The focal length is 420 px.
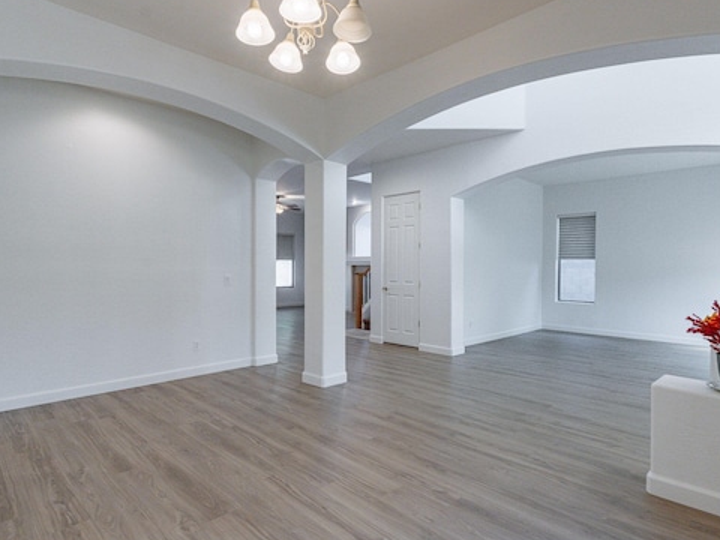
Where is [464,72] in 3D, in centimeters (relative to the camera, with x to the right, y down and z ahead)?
(80, -152, 316)

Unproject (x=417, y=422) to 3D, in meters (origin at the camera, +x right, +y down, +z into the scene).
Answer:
(0.49, 1.29, 3.63)

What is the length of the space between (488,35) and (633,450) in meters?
3.20

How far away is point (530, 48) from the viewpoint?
279cm

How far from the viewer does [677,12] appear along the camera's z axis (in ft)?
7.46

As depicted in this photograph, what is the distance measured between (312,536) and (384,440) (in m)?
1.21

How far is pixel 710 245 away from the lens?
7.02m

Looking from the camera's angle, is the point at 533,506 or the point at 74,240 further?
the point at 74,240

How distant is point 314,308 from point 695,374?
482cm

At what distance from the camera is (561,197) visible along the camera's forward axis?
8.70 meters

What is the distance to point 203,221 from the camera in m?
5.07

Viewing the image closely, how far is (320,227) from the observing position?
461 centimetres

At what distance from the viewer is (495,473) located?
277cm

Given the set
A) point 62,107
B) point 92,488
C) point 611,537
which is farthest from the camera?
point 62,107

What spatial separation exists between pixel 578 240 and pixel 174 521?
8.60 meters

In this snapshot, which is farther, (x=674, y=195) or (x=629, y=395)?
(x=674, y=195)

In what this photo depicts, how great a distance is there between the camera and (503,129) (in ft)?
17.6

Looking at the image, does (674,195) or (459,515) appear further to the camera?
(674,195)

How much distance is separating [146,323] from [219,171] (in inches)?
78.9

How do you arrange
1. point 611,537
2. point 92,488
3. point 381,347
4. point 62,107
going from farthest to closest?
point 381,347 > point 62,107 > point 92,488 > point 611,537

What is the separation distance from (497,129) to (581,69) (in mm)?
2556

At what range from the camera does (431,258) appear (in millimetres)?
6437

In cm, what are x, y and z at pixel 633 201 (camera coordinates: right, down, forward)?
(505, -128, 777)
